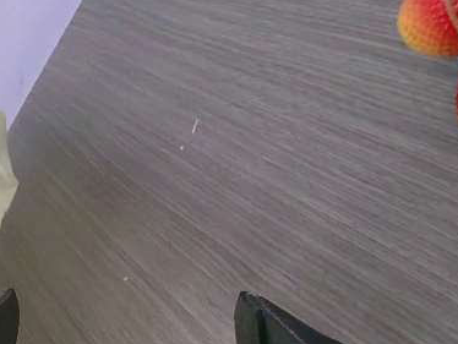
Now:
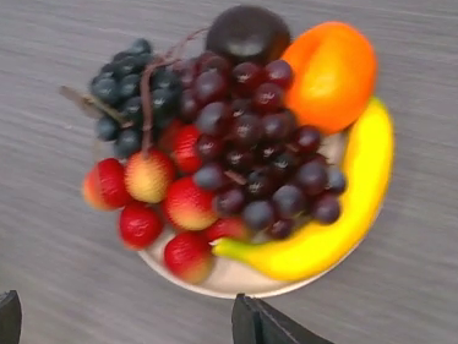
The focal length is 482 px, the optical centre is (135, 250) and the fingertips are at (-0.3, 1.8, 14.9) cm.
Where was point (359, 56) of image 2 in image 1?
out of view
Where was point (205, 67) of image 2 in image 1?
out of view
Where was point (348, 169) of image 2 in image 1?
out of view
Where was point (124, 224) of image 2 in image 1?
out of view
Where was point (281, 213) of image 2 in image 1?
out of view
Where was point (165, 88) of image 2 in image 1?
out of view
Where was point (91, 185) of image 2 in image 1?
[421, 4]
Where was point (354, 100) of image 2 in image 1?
out of view
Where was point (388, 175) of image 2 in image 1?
out of view
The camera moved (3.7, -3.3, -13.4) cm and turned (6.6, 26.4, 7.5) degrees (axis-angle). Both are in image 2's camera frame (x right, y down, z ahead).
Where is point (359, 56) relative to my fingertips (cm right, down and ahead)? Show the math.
Same point in image 1: out of view, so can't triangulate
Depth: about 31.2 cm
Right of the camera: about 14.7 cm
Down from the camera: about -12.7 cm
Offset = (right, down, depth) - fingertips = (14.7, -12.7, 31.2) - (-0.3, 1.8, 14.9) = (15.0, -14.5, 16.3) cm
Is that point where the fingertips would close? no
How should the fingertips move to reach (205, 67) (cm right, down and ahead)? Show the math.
Same point in image 1: out of view, so can't triangulate
Depth: about 32.5 cm
Right of the camera = (x - centre x) * depth / focal length = (205 - 135) * 32.5 / 482 = 4.7 cm
Down from the camera = (y - centre y) * depth / focal length = (67 - 250) * 32.5 / 482 = -12.3 cm
Offset = (right, down, depth) - fingertips = (4.7, -12.3, 32.5) - (-0.3, 1.8, 14.9) = (5.0, -14.1, 17.6) cm
Is that point where the fingertips would close? no
